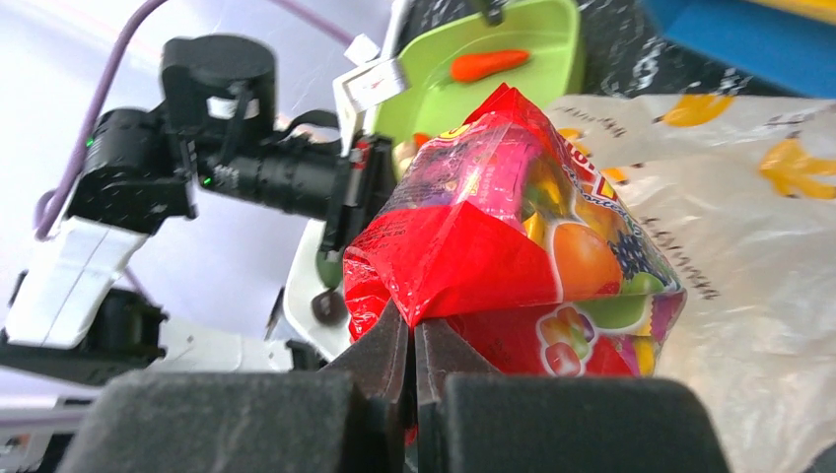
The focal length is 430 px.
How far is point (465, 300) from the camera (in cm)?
11.2
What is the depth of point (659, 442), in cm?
3.1
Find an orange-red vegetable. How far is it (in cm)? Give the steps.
Pixel: (490, 64)
Opposite edges: (449, 70), (526, 62)
Span in pixels = √((526 − 449)² + (70 − 62)²) = 77 px
Physical span ≈ 12.6 cm
Distance from the camera = focal length × physical span / span in pixels = 430 × 12.6 / 77 = 70.4 cm
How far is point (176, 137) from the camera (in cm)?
29.4
